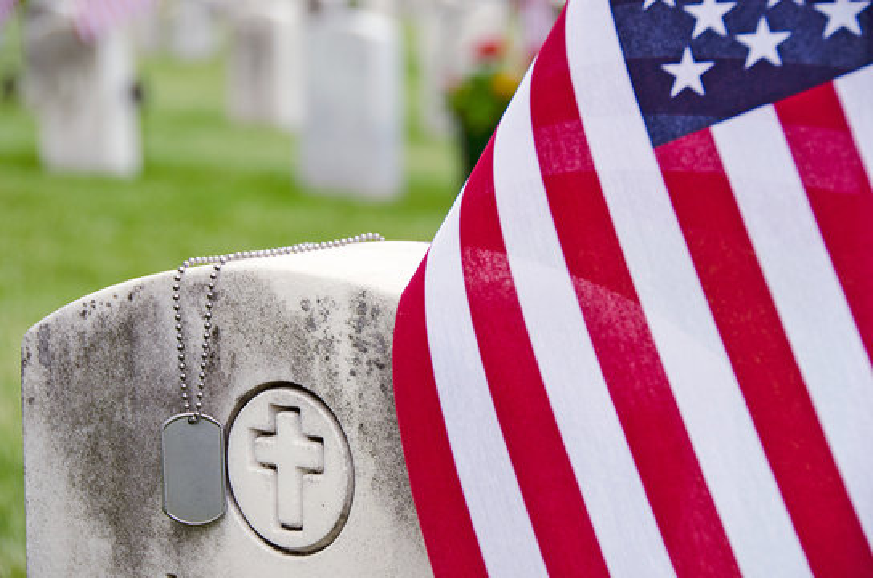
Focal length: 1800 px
- What's the z-distance of the white star on flag seen at column 687, row 74 from the camera? In cm, please. Format: JSON
- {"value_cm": 67.8}
- Please determine how far apart the metal dog tag seen at column 193, row 469 and the ball chain necklace seen at column 196, row 426 are. In cm, please. Format: JSON
- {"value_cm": 2.0}
- Looking at the picture, what's the actual width of the white star on flag seen at column 687, row 74? In cm, please. Format: JSON
- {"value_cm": 1.9}
- Does the metal dog tag seen at column 193, row 469 have a width larger than 1 cm? Format: JSON
- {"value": true}
- Report the longest visible dimension of the metal dog tag seen at column 193, row 469. In cm, please. Format: JSON
- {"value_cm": 5.0}
